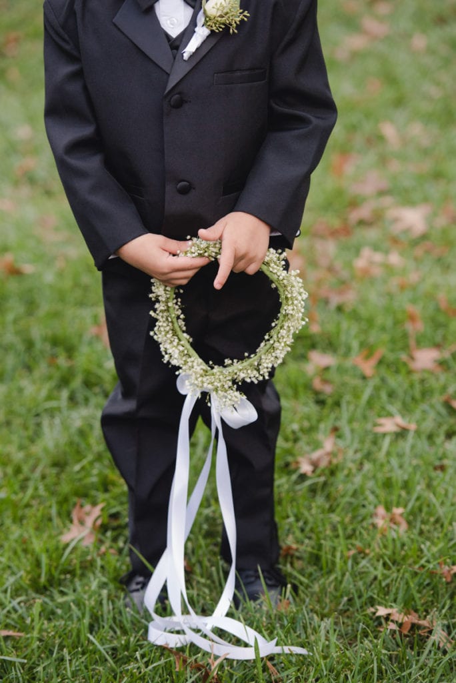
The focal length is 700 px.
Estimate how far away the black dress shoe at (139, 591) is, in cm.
215.8
